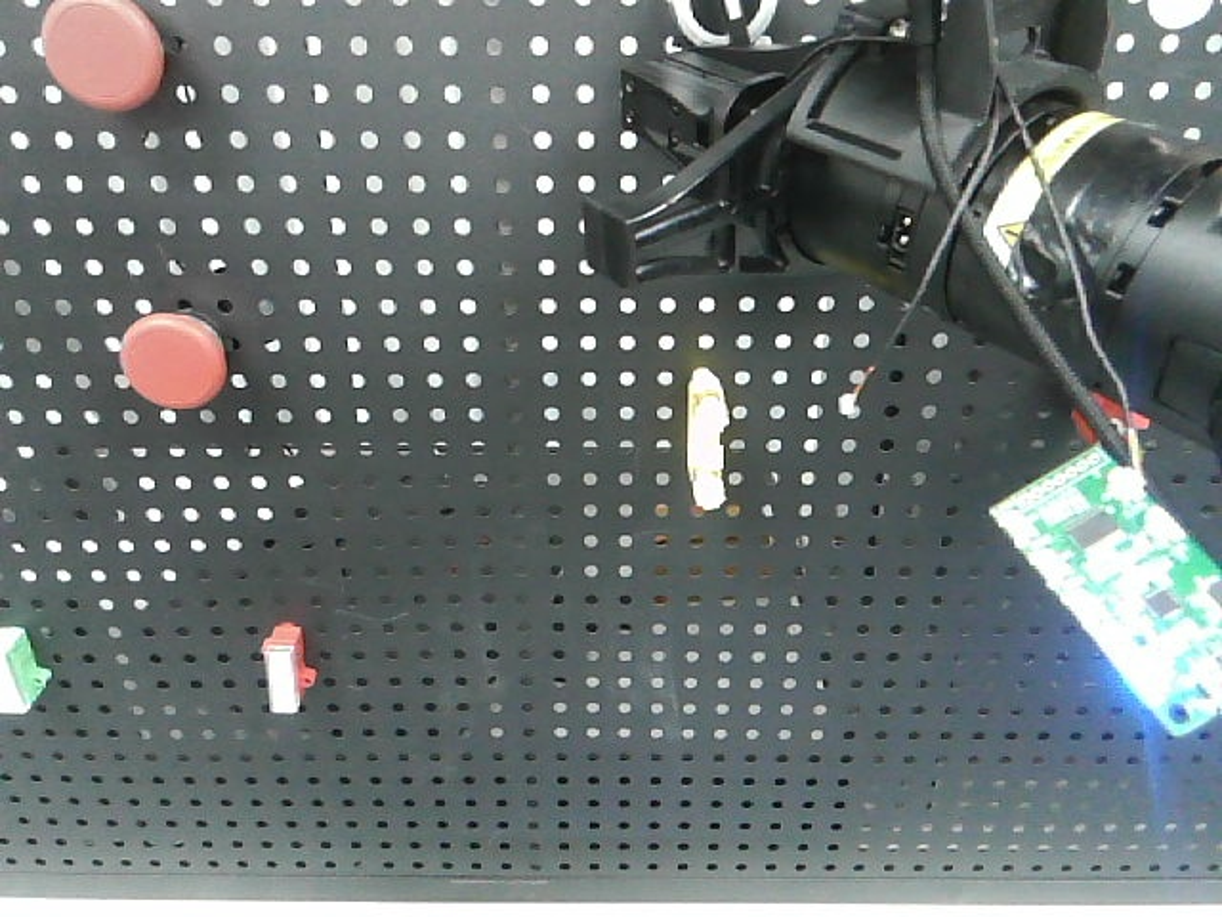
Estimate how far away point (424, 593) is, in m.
0.432
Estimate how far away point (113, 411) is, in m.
0.391
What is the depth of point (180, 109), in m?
0.342
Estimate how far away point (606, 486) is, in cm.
41.1
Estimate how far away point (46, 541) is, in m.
0.418
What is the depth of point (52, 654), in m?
0.447
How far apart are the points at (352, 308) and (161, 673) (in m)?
0.216
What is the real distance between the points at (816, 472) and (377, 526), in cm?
19.4
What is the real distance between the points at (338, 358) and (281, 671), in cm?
15.4
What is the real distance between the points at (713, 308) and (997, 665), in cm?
22.7
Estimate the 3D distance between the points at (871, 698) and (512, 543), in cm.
19.2
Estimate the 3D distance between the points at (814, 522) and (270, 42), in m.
0.286
